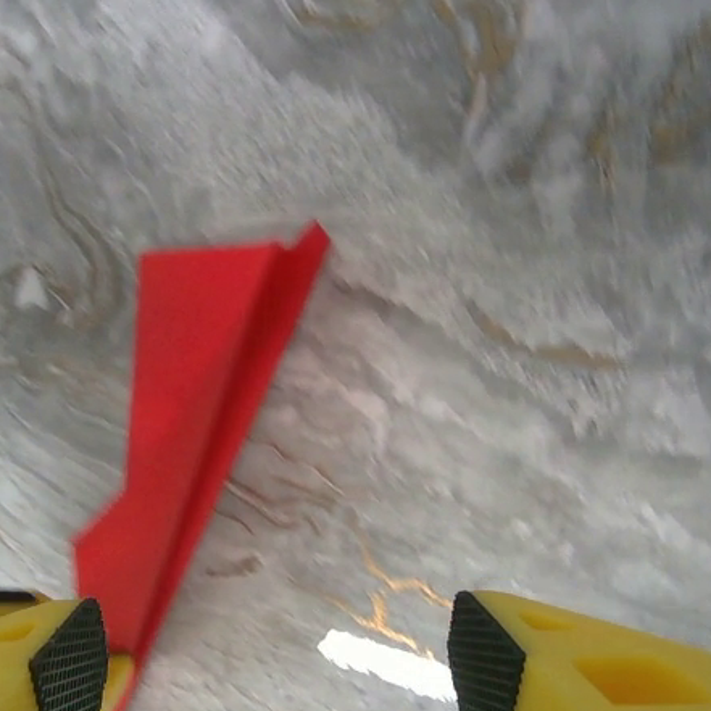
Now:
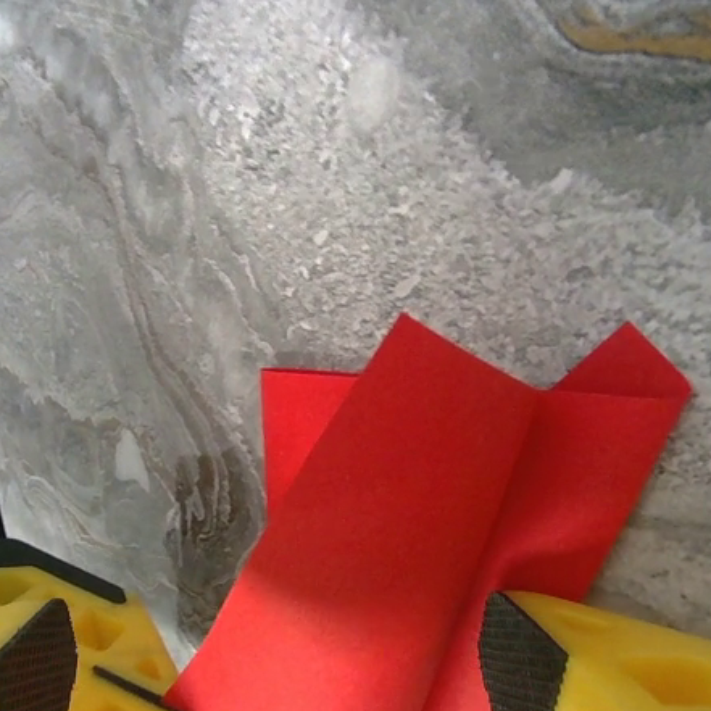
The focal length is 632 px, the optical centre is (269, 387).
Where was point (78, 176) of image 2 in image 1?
[0, 90]
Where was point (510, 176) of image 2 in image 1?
[274, 79]
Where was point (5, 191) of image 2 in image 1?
out of view
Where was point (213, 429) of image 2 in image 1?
[102, 248]
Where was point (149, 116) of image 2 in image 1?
[68, 50]
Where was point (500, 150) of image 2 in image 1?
[268, 66]
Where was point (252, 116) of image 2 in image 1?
[142, 51]
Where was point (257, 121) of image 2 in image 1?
[145, 54]
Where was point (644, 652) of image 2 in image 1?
on the gripper
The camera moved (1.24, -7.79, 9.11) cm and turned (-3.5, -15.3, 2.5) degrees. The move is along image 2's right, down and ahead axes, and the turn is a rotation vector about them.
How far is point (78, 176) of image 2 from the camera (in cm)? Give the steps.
In image 1: (0, 90)
Lens distortion: small
Corrected for the turn = (0, 90) rotated by (3.5, 15.3, -2.5) degrees = (166, 74)
Shift in y = 74 - 176 = -102 px
Pixels from centre = 74 - 387 = -313 px
Depth = (focal length * move down - pixels from centre * move ahead) / shift = (632 * (-7.79) - (-313) * 9.11) / (-102) = (-4923.28 - (-2851.43)) / (-102) = -2071.85 / (-102) = 20.3 cm
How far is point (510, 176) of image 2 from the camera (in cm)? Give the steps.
In image 1: (274, 79)
Lens distortion: small
Corrected for the turn = (274, 79) rotated by (3.5, 15.3, -2.5) degrees = (435, 13)
Shift in y = 13 - 176 = -163 px
Pixels from centre = 13 - 387 = -374 px
Depth = (focal length * move down - pixels from centre * move ahead) / shift = (632 * (-7.79) - (-374) * 9.11) / (-163) = (-4923.28 - (-3407.14)) / (-163) = -1516.14 / (-163) = 9.3 cm
